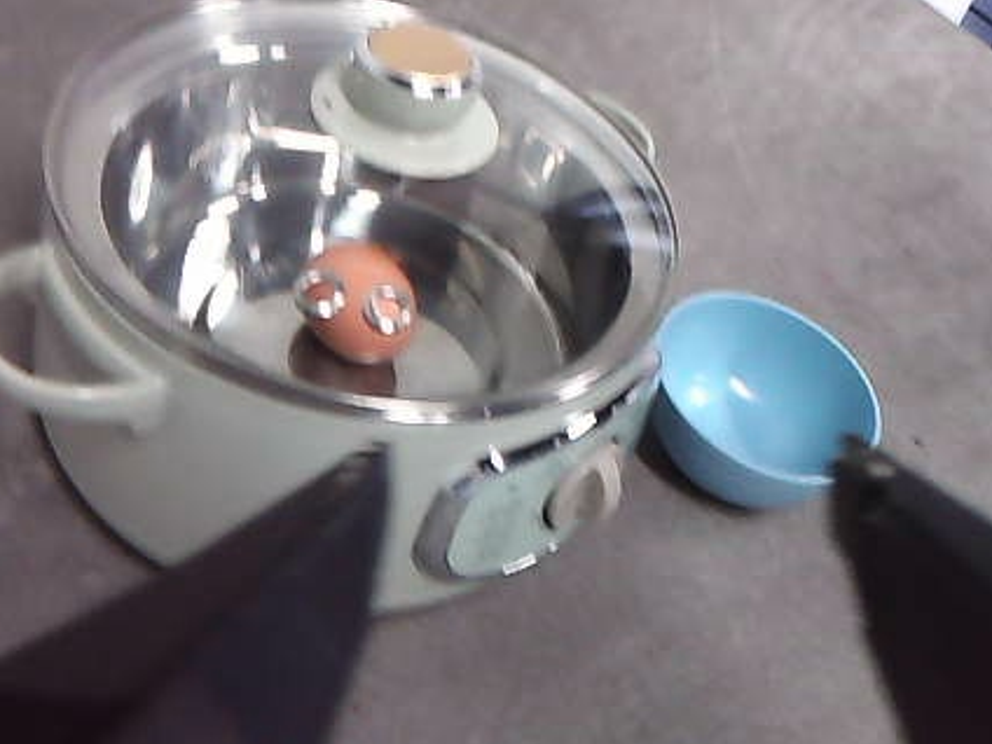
Gripper needs to go left or right to reach the egg at (356, 302)?
Left
What is the remaining forward travel for the fingers to reach the egg at (356, 302)?
Approx. 29.5 centimeters
